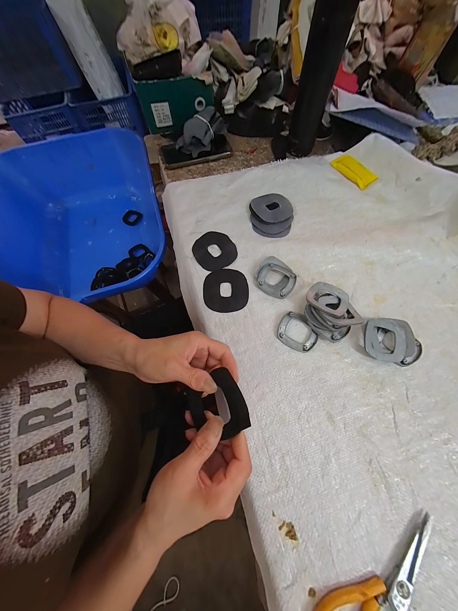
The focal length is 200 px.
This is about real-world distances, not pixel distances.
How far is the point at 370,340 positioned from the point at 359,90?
664 millimetres

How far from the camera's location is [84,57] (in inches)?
45.45

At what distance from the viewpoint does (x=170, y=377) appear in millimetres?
208

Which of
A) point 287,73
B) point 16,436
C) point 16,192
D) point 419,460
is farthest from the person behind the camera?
point 16,192

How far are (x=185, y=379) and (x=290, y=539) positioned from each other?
0.225 meters

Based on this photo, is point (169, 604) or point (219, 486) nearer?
point (219, 486)

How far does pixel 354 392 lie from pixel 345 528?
0.500 ft

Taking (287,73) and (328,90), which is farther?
(287,73)

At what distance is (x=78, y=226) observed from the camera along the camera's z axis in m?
0.733

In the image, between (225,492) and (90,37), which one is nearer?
(225,492)

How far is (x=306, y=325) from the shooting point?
0.322 m

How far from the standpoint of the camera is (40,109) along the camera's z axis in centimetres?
124.8

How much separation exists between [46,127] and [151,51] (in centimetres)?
146.4

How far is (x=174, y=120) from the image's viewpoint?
0.518m

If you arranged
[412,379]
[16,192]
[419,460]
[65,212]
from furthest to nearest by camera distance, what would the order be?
[65,212] > [16,192] > [412,379] > [419,460]

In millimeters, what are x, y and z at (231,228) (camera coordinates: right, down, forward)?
(6, -155, 397)

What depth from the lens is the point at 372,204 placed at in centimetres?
42.6

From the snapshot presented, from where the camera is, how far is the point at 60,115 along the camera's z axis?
50.10 inches

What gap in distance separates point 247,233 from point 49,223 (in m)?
0.761

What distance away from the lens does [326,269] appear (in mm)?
363

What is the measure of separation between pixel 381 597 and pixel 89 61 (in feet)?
7.232

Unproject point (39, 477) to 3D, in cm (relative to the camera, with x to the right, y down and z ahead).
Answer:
(-16.2, 14.7, 17.0)

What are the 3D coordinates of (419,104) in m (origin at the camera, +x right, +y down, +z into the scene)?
(0.513, -0.541, 0.535)
